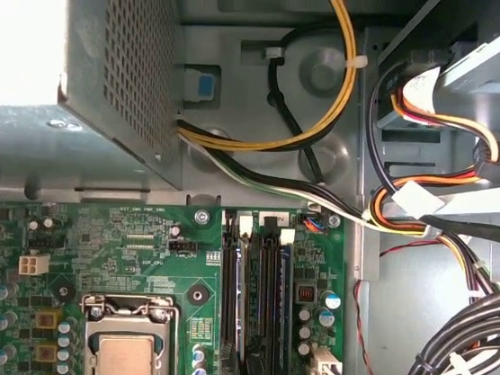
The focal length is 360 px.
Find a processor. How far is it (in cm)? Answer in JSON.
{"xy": [125, 364], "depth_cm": 19.2}
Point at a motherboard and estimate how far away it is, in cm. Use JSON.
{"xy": [139, 251], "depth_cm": 19.9}
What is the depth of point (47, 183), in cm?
18.6
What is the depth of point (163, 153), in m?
0.149
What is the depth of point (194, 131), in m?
0.182
